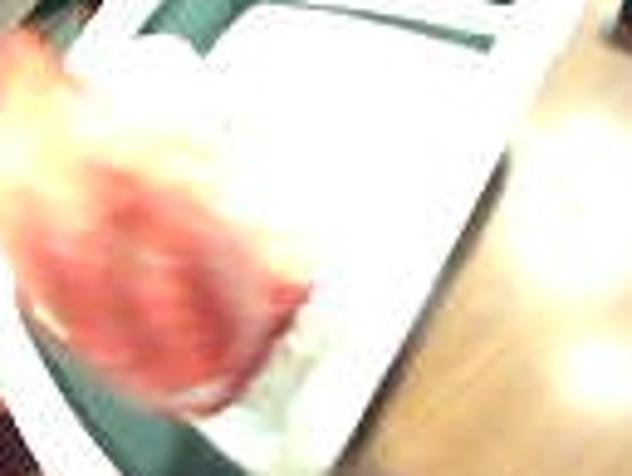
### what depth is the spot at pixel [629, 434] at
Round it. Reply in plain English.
The z-distance from the camera to the spot at pixel [629, 434] is 0.16 m.

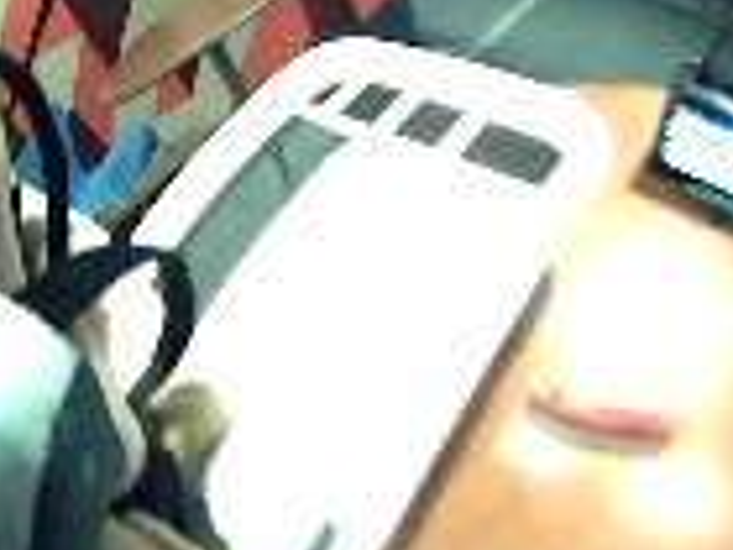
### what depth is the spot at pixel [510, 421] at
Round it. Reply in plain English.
The z-distance from the camera to the spot at pixel [510, 421] is 0.27 m.

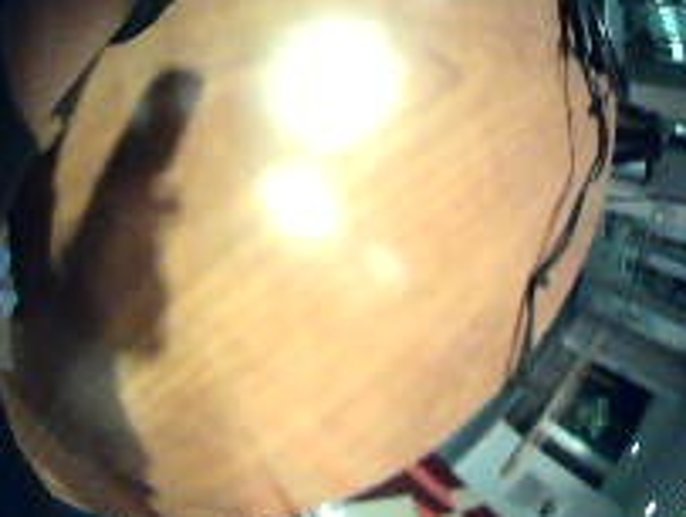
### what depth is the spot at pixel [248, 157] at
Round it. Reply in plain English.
The z-distance from the camera to the spot at pixel [248, 157] is 0.07 m.

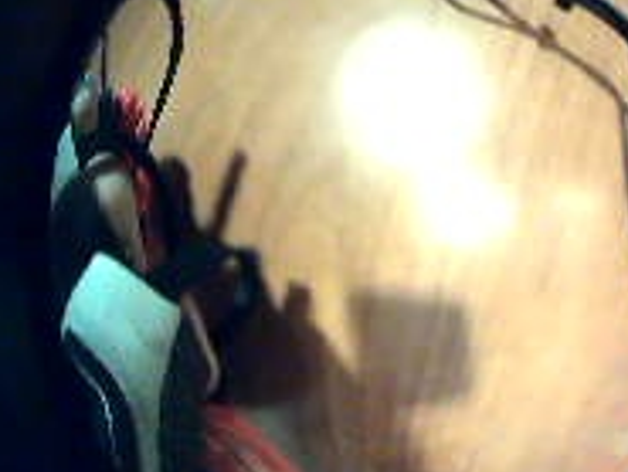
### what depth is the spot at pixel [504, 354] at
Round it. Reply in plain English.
The z-distance from the camera to the spot at pixel [504, 354] is 0.08 m.

